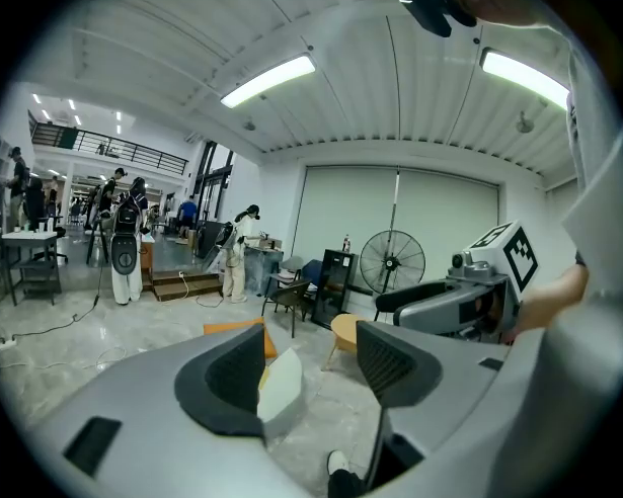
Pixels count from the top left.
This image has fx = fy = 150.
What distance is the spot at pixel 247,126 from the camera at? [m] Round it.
1.6 meters
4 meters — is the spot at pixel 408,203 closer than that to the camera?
yes
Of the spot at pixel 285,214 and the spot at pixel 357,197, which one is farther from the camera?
the spot at pixel 285,214
